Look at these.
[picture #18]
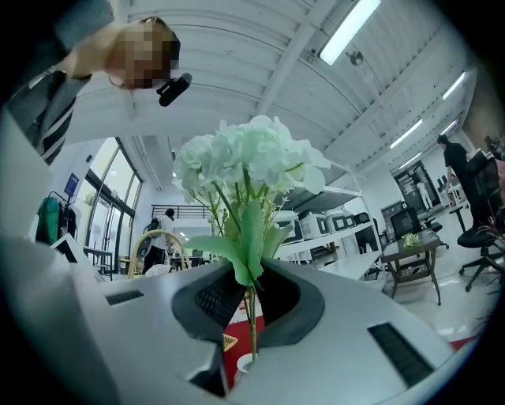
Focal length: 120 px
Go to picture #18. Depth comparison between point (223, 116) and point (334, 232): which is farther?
point (223, 116)
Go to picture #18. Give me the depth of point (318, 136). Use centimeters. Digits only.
213
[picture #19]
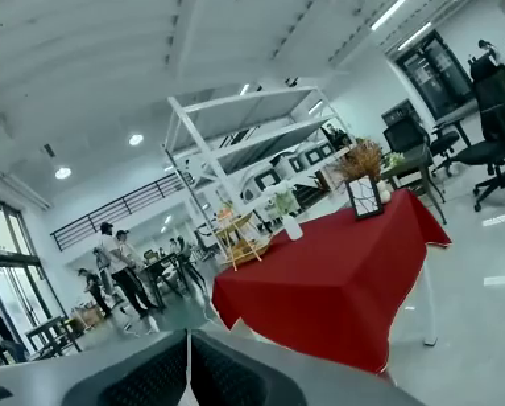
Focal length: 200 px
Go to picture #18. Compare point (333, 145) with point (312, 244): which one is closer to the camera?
point (312, 244)
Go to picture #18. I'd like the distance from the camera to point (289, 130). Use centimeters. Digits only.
196
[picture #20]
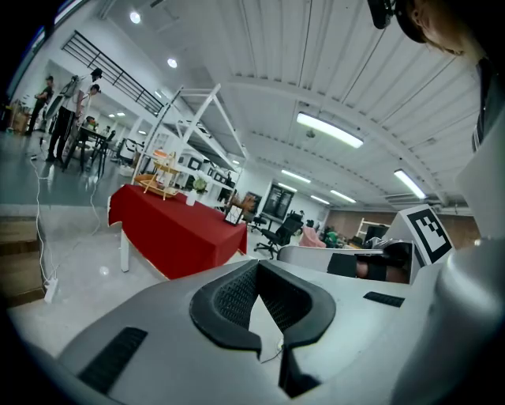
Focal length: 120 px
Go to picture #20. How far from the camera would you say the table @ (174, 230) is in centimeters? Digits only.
48
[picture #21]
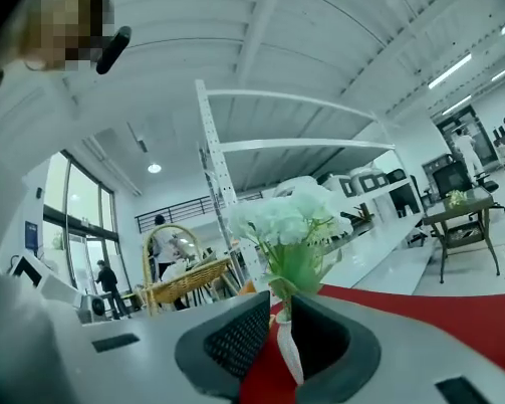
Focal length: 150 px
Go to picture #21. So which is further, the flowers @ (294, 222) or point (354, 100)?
point (354, 100)
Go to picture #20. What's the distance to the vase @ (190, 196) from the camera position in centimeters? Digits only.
85
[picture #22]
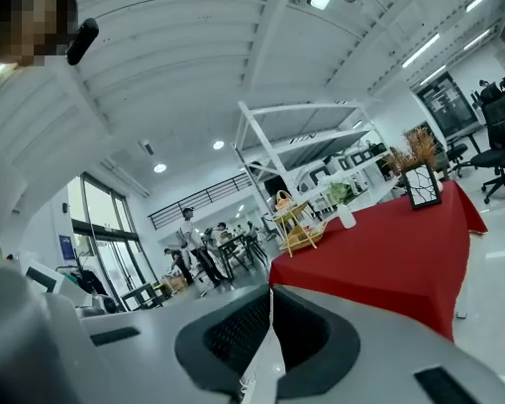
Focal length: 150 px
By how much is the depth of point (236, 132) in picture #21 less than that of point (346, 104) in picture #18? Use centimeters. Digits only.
20
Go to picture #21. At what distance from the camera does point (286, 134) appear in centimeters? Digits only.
140
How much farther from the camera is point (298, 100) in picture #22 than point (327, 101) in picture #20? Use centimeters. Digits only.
100
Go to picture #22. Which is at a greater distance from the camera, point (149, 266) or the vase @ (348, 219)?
point (149, 266)
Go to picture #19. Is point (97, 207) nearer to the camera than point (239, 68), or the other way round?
point (239, 68)
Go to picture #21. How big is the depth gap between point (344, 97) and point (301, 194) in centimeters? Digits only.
207
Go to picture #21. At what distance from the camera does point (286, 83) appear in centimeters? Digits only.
185
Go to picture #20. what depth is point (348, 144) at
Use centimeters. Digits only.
206
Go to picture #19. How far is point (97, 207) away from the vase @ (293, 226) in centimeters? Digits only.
626
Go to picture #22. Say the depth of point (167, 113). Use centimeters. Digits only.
178
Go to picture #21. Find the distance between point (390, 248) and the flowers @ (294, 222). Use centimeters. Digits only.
111
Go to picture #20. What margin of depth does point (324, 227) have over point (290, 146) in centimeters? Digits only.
143
